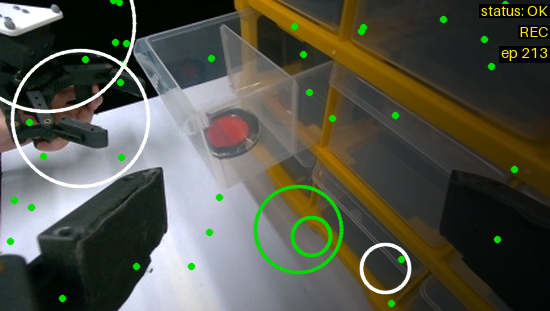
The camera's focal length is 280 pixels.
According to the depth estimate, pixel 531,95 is 4.6 inches from the camera.
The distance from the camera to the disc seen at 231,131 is 7.4 inches.
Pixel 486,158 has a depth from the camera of 5.3 inches.
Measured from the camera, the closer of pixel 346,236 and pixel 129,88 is pixel 346,236.
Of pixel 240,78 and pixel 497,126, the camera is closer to pixel 497,126.
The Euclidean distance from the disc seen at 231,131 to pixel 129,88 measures 9.1 inches.
